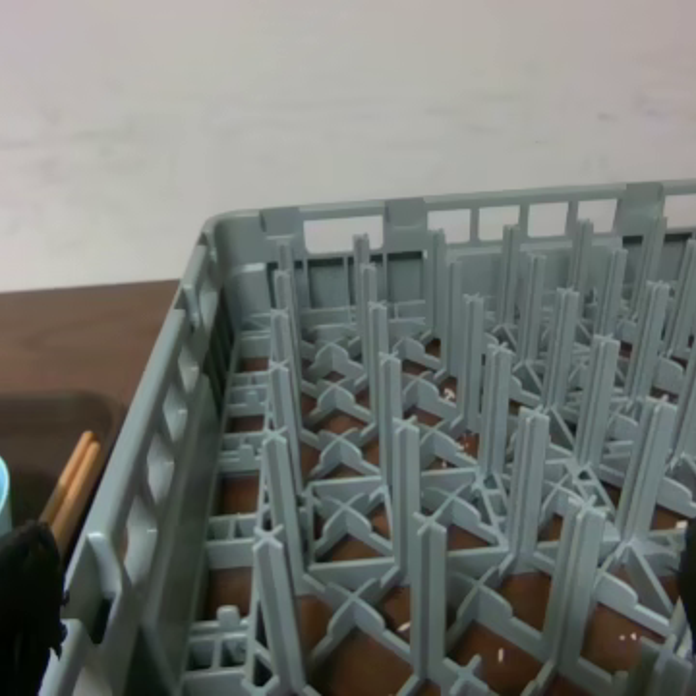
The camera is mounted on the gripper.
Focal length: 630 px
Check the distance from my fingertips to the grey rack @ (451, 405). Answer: About 11.9 inches
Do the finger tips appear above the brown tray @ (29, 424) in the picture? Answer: No
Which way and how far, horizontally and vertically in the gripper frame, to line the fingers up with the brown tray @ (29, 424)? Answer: Left by 8.6 inches / down by 5.9 inches
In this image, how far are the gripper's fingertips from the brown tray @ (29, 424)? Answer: About 15.2 inches
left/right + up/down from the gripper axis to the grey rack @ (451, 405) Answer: Right by 2.2 inches / down by 4.9 inches
